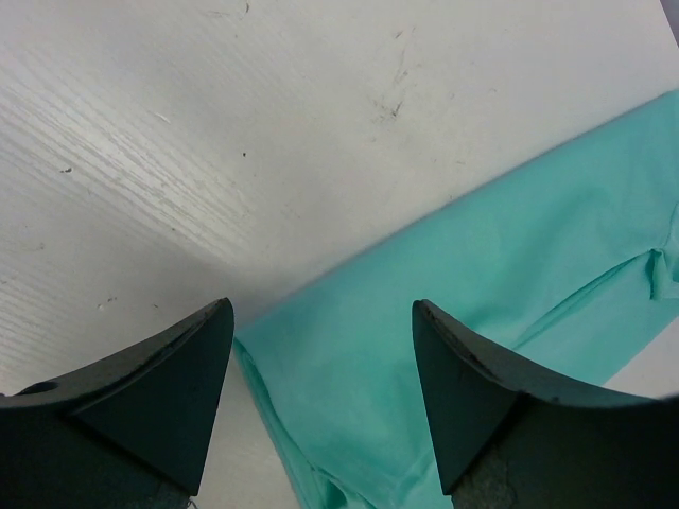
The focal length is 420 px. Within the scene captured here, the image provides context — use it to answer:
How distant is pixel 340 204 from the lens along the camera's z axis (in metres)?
0.232

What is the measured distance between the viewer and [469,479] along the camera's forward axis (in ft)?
0.284

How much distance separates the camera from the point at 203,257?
19.8cm

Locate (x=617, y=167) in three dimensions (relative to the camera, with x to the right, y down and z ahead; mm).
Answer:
(233, -76, 342)

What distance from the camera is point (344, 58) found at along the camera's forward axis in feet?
0.734

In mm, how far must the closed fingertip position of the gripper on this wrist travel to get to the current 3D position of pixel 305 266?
77

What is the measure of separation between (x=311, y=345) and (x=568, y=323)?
0.235m

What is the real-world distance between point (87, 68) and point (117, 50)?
14mm

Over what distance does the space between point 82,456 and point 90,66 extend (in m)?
0.164

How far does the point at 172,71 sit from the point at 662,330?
0.499 metres

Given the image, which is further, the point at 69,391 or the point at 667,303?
the point at 667,303

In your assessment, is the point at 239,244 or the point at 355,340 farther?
the point at 355,340

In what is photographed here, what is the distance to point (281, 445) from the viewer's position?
22.5 centimetres

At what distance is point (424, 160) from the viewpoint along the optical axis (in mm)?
258

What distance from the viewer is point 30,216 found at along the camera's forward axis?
0.538ft

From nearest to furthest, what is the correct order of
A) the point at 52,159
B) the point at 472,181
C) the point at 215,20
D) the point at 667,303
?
the point at 52,159 < the point at 215,20 < the point at 472,181 < the point at 667,303

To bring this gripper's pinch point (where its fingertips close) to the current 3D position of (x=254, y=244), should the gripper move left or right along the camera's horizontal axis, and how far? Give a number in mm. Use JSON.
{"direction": "left", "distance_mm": 37}

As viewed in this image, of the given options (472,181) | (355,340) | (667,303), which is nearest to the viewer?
(355,340)

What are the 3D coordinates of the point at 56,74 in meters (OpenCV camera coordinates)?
(-0.111, -0.073, 0.163)

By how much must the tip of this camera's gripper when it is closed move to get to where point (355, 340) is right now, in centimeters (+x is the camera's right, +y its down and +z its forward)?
(1.6, 3.0, 9.3)

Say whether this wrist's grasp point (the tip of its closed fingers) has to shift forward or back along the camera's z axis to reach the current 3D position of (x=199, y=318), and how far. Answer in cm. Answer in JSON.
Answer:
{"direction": "back", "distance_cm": 2.9}

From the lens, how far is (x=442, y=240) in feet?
0.869

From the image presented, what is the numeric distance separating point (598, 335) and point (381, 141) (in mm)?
281

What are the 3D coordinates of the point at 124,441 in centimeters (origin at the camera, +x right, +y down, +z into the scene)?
(-3.8, 3.3, 7.4)

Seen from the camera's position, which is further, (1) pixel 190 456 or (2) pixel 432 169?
(2) pixel 432 169

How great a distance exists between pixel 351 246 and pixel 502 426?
173mm

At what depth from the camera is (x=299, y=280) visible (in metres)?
0.224
